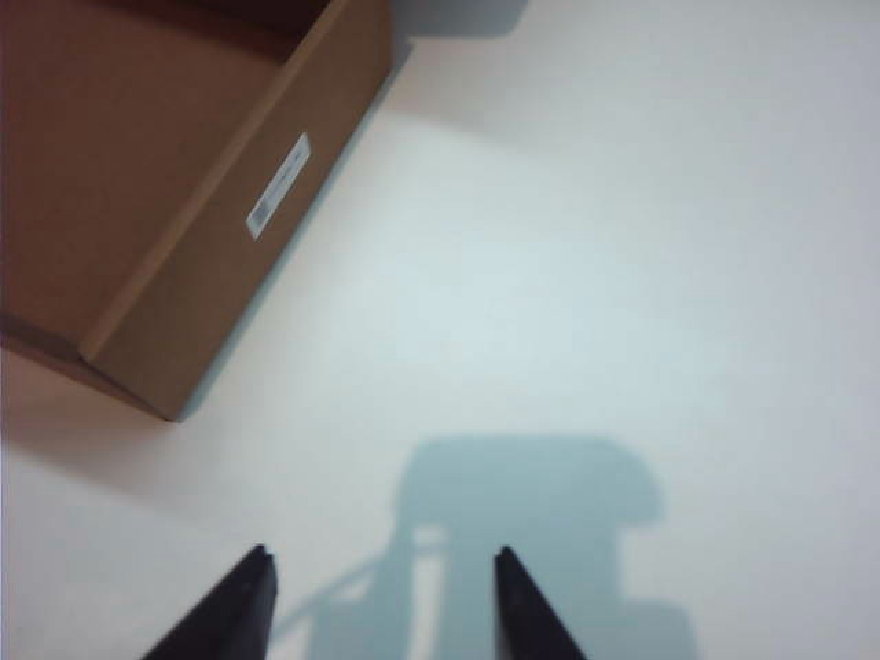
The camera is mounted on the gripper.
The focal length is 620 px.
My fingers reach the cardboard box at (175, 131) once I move 11.4 centimeters to the left, 1.2 centimeters up and 21.3 centimeters forward.
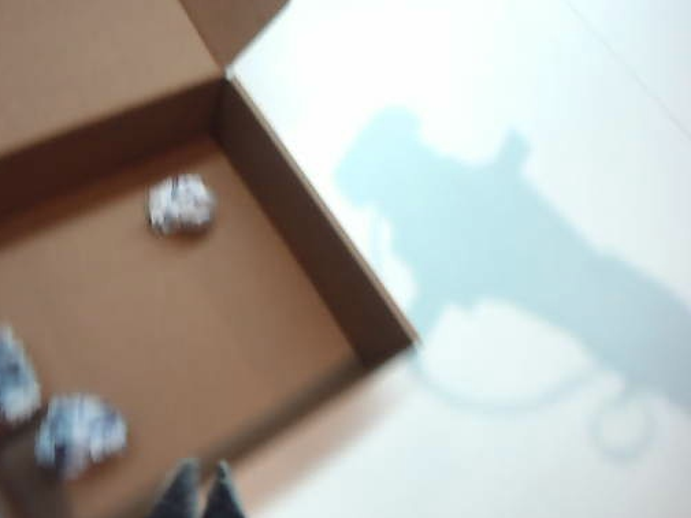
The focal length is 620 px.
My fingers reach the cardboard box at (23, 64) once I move 11.5 centimeters to the left, 0.5 centimeters up and 25.3 centimeters forward.
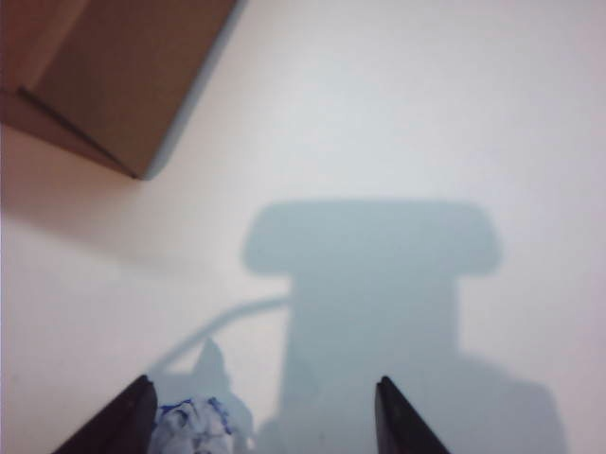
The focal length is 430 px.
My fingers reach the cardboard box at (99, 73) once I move 4.4 centimeters to the left, 5.8 centimeters up and 4.9 centimeters forward.
